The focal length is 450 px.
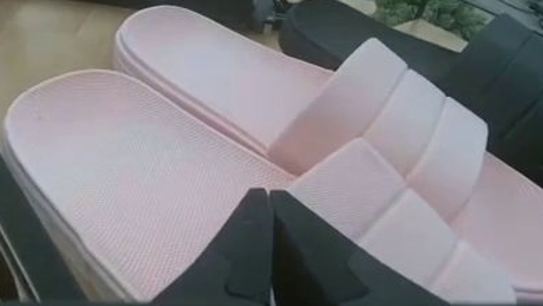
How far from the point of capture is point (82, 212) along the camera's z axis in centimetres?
14.5

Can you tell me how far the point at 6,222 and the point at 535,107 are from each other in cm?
25.4

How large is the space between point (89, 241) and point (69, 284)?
0.022 metres

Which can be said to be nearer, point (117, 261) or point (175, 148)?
point (117, 261)

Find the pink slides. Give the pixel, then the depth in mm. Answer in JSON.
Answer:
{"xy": [341, 161], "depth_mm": 150}

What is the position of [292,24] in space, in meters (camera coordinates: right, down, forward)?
(0.013, -0.083, 0.291)

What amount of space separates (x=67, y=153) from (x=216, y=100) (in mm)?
71

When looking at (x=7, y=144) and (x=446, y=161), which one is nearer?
(x=7, y=144)

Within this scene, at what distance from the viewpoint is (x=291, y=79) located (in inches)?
9.19

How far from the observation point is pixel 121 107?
0.618 ft

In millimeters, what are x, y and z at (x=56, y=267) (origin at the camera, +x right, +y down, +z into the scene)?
(-60, 32, 120)

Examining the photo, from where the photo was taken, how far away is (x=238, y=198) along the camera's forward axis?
16.5 centimetres

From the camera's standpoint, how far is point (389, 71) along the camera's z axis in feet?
0.682

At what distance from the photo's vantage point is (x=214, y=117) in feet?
0.651

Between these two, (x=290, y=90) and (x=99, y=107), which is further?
(x=290, y=90)

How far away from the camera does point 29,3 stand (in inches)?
24.75

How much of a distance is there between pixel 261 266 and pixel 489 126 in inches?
8.46

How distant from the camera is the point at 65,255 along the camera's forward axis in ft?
0.466
